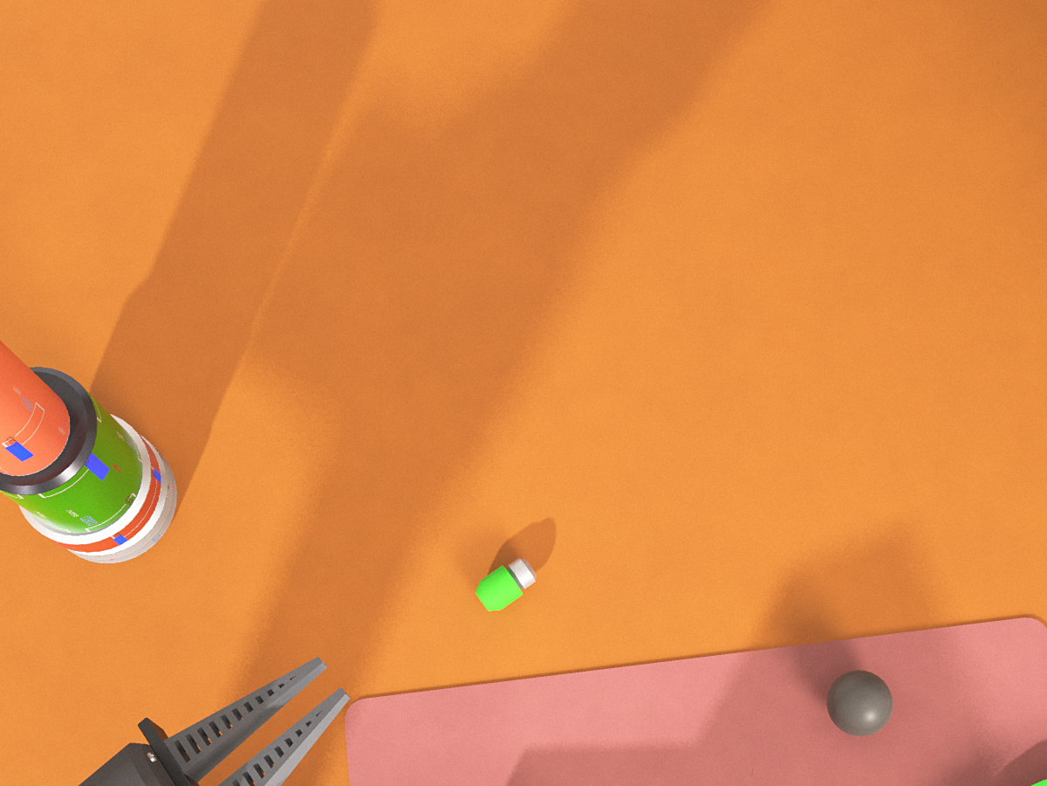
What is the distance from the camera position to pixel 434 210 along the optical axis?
1201mm

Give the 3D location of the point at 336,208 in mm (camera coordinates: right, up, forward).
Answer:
(-128, 126, 1205)

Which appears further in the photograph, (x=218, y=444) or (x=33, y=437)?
(x=218, y=444)

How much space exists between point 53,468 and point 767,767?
0.464 meters

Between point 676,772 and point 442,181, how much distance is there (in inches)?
16.70

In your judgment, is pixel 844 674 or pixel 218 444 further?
pixel 218 444

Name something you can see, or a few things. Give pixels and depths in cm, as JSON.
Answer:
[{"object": "plug", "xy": [505, 584], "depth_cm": 110.3}]

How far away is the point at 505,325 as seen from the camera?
3.857 ft

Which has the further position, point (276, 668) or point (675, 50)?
point (675, 50)

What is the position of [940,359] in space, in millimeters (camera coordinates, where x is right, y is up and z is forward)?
(273, 22, 1156)

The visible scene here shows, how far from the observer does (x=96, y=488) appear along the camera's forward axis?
1.013m

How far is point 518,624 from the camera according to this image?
1.118m

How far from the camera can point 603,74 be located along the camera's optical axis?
1225 millimetres

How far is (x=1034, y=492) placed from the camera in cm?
112.8

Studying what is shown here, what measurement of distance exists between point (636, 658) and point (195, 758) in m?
0.365

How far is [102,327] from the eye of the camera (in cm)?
118.7

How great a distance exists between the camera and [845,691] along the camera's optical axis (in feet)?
3.479

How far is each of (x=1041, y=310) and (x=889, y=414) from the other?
0.125m
